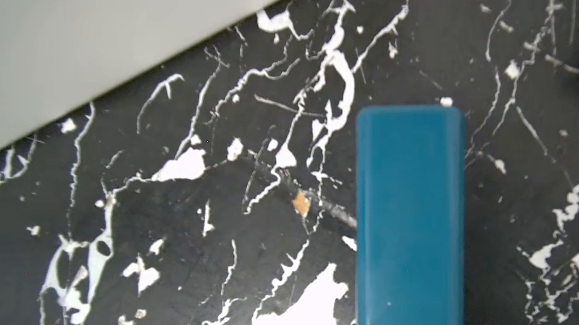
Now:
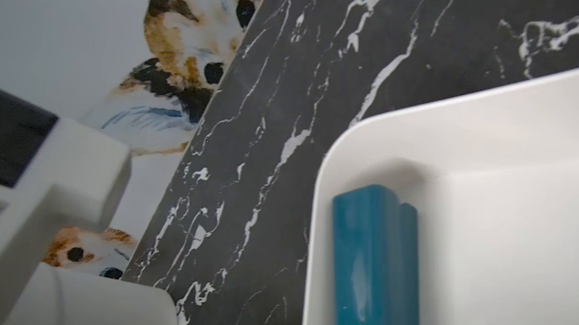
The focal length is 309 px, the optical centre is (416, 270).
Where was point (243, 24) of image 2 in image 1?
out of view
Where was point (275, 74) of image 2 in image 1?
out of view
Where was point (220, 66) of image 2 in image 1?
out of view
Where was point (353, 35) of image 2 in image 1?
out of view
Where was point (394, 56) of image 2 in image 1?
out of view
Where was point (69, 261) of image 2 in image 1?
out of view
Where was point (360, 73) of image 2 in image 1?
out of view
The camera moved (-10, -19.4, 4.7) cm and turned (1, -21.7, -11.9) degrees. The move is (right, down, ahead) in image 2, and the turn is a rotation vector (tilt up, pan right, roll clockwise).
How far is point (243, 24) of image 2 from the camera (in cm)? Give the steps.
In image 1: out of view, so can't triangulate
Depth by eye ~ 30.0 cm
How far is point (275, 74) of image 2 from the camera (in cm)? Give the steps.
In image 1: out of view, so can't triangulate
Depth by eye ~ 22.2 cm
